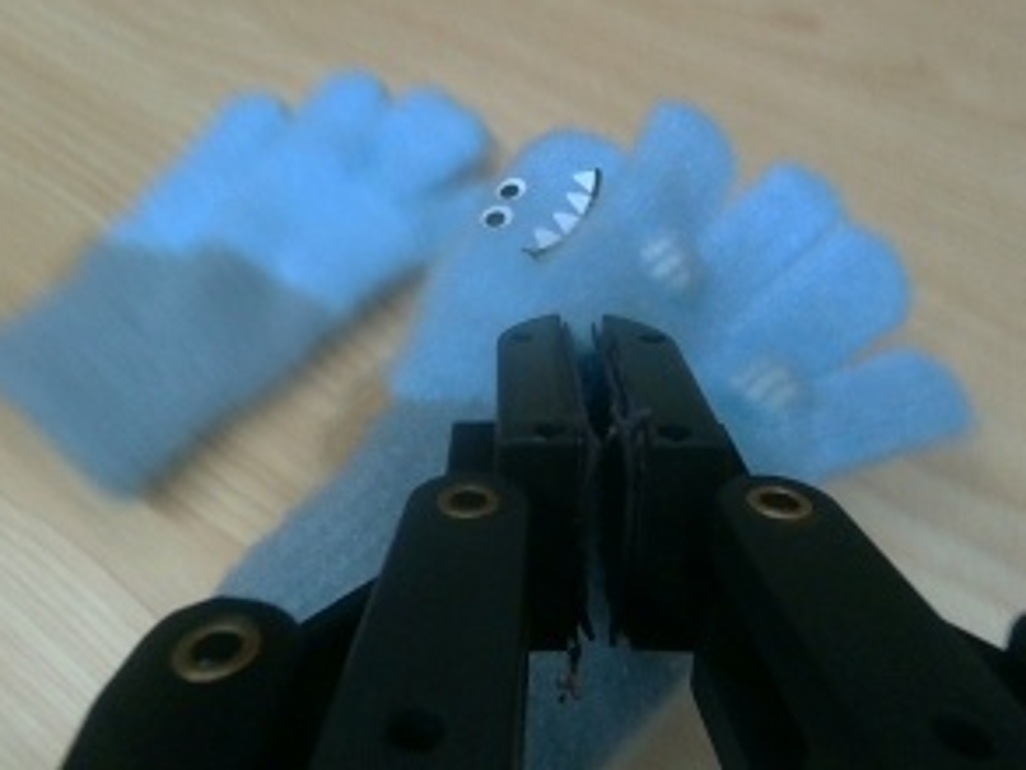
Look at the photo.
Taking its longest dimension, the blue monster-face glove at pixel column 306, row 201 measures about 13 cm.
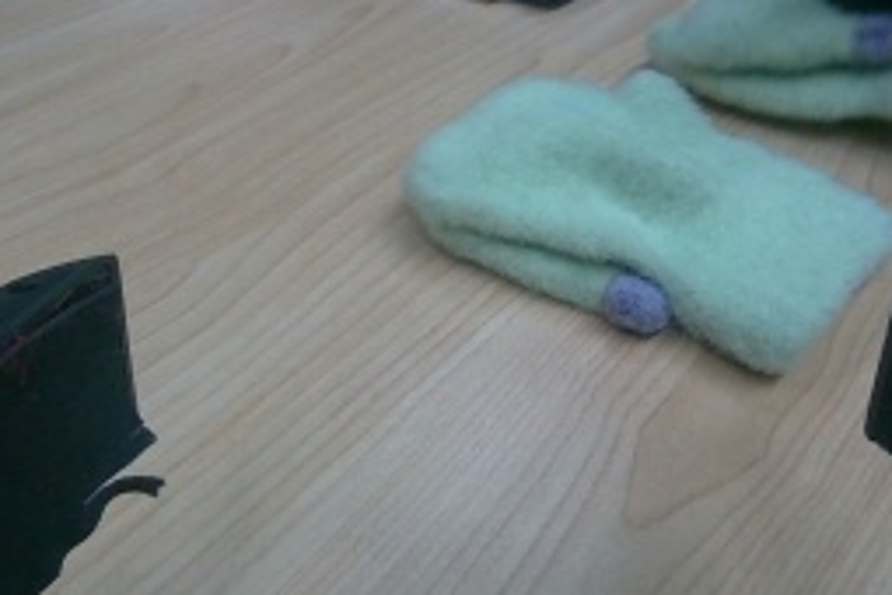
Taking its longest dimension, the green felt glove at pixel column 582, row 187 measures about 10 cm.
